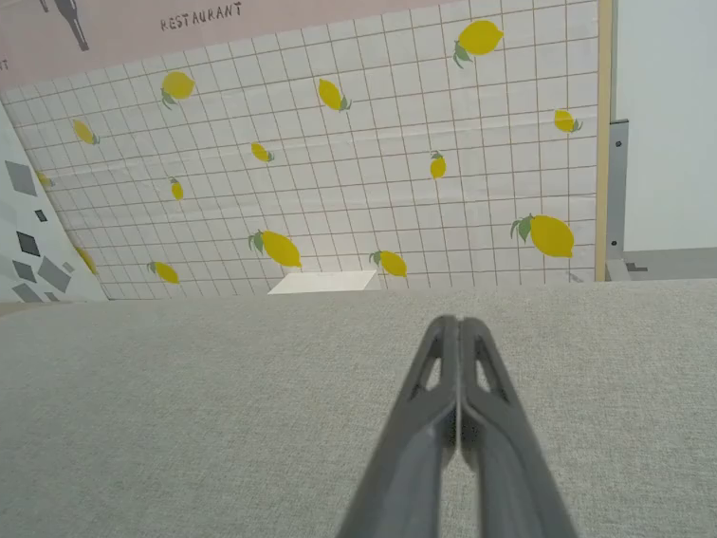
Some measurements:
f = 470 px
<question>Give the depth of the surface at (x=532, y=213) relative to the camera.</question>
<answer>~85.3 centimeters</answer>
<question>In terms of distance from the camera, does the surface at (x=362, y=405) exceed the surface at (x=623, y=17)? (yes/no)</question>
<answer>no</answer>
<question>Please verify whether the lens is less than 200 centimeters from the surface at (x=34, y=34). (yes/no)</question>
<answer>yes</answer>
